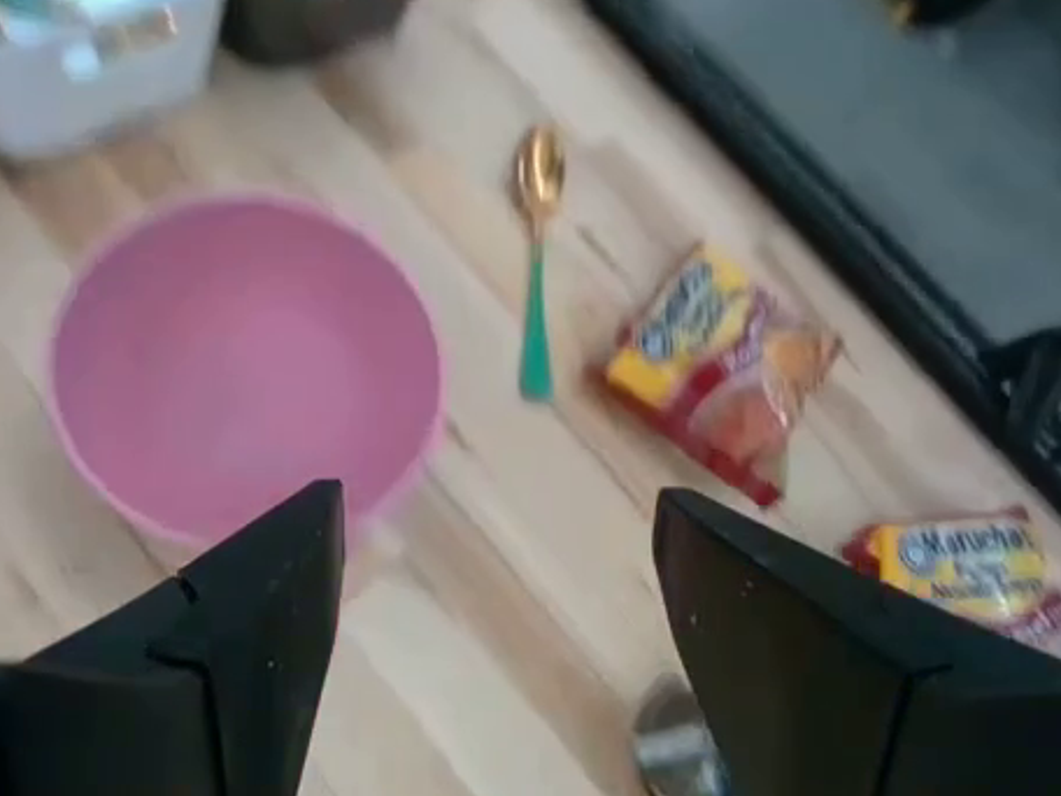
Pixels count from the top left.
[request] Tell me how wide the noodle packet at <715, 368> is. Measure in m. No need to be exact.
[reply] 0.10 metres.
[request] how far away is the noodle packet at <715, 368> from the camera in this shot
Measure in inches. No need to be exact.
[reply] 15 inches.
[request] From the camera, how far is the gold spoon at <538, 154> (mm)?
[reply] 452 millimetres.
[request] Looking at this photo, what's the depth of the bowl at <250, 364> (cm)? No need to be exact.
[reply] 34 centimetres.
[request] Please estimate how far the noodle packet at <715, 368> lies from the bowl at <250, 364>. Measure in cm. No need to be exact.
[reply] 23 centimetres.
